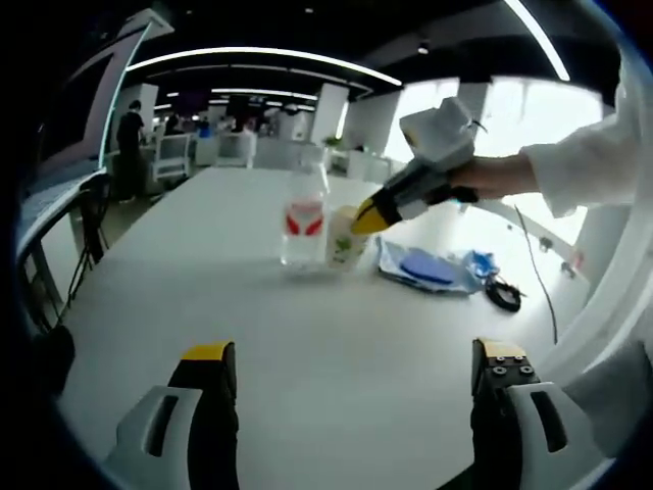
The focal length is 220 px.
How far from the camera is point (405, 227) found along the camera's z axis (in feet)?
2.013

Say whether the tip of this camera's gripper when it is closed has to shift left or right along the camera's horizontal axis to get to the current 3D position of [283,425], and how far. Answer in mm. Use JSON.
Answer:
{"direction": "left", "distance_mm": 48}

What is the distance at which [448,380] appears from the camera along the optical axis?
0.189 metres

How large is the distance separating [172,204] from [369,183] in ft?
3.159

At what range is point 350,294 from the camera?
11.50 inches

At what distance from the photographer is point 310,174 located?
0.809 ft

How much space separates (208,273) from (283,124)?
263.9 cm

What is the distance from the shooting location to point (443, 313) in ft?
0.963

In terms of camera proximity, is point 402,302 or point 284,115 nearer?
point 402,302

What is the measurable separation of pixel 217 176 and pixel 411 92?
434.6 cm

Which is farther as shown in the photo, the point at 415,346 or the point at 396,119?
the point at 396,119

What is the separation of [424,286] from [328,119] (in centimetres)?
585.1

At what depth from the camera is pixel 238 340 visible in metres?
0.184

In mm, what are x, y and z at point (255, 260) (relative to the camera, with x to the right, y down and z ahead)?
(-141, 14, 310)

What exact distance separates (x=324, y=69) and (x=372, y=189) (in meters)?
4.731

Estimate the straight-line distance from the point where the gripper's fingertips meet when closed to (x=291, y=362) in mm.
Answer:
93

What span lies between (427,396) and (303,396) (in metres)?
0.119

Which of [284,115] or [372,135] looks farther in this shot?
[372,135]

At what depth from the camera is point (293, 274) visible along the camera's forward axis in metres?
0.303

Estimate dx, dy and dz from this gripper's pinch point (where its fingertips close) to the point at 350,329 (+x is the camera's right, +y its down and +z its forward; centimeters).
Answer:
(0.6, 3.8, 11.3)

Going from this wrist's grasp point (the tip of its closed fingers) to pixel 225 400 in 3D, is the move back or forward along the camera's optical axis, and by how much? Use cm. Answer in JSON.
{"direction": "back", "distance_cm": 6.8}

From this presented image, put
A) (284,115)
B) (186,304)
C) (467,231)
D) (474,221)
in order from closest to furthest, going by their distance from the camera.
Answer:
(186,304)
(467,231)
(474,221)
(284,115)

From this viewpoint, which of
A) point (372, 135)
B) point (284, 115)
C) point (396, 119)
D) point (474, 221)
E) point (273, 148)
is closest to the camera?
point (474, 221)

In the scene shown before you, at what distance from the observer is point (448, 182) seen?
0.710 feet

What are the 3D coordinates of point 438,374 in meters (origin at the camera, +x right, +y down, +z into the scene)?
(0.099, 0.134, 0.196)

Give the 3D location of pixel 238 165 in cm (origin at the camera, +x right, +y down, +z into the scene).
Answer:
(-119.5, -93.2, 201.6)

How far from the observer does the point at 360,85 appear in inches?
164.88
